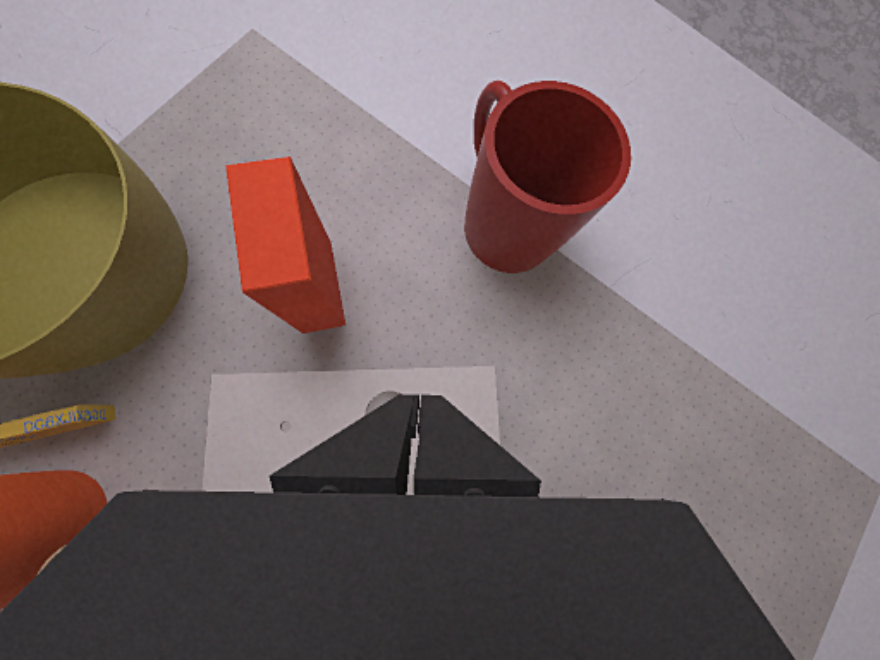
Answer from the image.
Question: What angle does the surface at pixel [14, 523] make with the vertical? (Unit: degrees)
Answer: 2

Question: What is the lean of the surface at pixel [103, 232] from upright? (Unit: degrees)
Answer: 90

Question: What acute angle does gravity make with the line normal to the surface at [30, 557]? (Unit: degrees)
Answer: 87

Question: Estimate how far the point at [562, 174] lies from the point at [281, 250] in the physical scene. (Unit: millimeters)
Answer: 190

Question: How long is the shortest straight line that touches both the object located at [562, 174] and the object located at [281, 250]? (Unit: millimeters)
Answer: 95

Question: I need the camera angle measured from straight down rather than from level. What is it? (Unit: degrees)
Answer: 12

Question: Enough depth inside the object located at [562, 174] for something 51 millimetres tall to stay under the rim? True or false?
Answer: True

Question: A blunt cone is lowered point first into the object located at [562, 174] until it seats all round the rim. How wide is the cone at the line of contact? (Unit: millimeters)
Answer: 69

